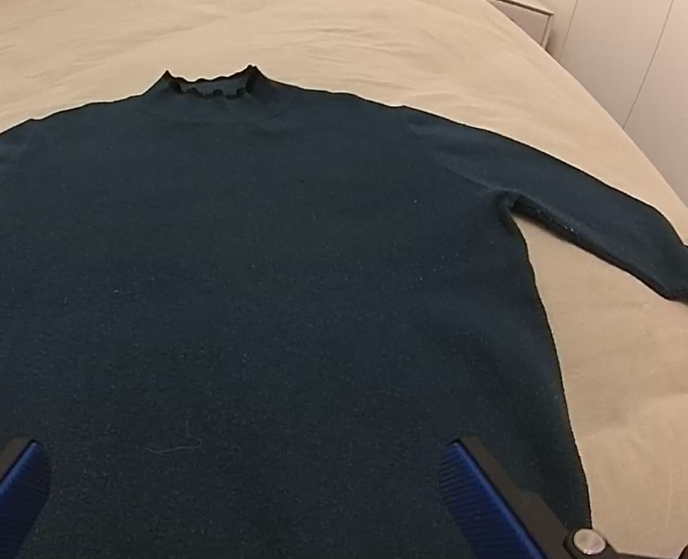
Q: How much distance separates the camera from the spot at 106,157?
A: about 37 centimeters
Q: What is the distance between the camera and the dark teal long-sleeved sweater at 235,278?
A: about 30 centimeters
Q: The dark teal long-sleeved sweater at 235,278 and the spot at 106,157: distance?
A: about 18 centimeters
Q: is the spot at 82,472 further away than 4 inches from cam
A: yes
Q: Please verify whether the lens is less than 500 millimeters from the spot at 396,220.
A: yes
